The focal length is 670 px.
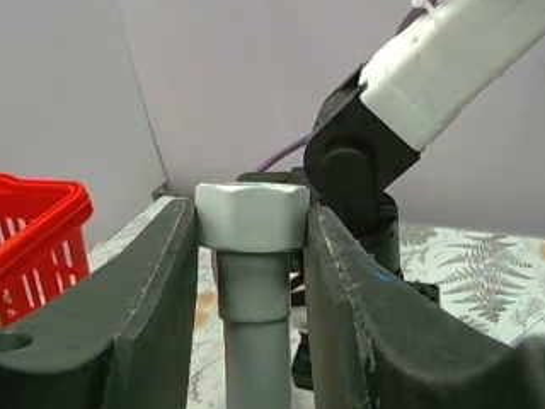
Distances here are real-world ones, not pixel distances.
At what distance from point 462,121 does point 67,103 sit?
0.522 m

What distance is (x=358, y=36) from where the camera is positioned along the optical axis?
0.801 metres

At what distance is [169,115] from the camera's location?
1.019m

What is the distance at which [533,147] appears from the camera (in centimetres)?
77.0

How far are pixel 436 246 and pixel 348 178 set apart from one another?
41.3 centimetres

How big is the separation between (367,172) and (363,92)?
4.9cm

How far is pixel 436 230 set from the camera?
2.702 feet

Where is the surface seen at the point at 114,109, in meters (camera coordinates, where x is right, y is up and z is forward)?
(-0.235, 0.141, 0.983)

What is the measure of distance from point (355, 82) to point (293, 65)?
0.434m

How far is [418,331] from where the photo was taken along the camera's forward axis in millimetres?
77

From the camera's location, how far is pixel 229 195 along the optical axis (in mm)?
132

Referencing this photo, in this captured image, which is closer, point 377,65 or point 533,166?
point 377,65

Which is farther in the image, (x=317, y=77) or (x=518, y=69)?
(x=317, y=77)

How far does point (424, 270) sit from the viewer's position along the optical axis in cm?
76.1

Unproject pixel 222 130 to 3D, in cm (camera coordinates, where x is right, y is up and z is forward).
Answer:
(-7.4, 11.0, 98.4)

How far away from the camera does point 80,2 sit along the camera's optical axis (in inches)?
35.45

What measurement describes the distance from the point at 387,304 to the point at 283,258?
4.7 centimetres

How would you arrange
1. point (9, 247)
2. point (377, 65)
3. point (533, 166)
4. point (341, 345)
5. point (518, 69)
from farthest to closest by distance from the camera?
1. point (533, 166)
2. point (518, 69)
3. point (9, 247)
4. point (377, 65)
5. point (341, 345)

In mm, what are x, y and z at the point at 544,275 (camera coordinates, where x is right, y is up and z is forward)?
(285, -73, 714)

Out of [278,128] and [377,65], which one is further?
[278,128]

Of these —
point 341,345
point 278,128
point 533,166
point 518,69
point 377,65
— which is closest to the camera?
point 341,345

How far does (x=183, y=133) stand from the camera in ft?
3.368

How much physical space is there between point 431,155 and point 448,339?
0.789 metres
